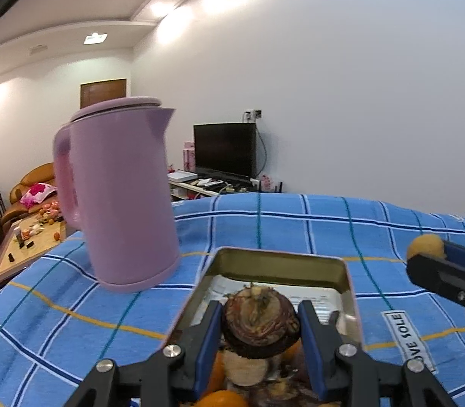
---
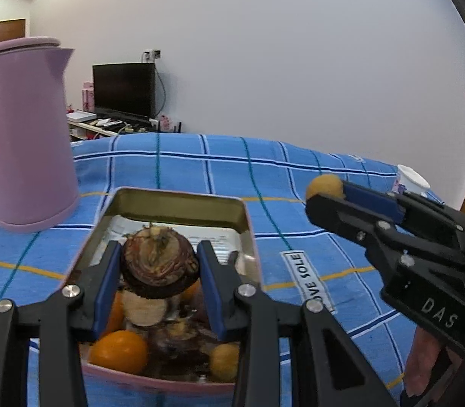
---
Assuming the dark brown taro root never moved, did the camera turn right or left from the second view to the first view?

left

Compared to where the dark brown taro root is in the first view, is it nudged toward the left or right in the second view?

left

